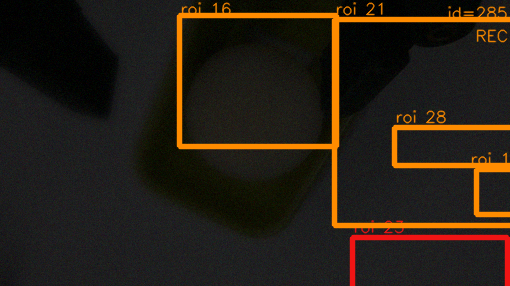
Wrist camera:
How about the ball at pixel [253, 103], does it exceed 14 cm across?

Nope.

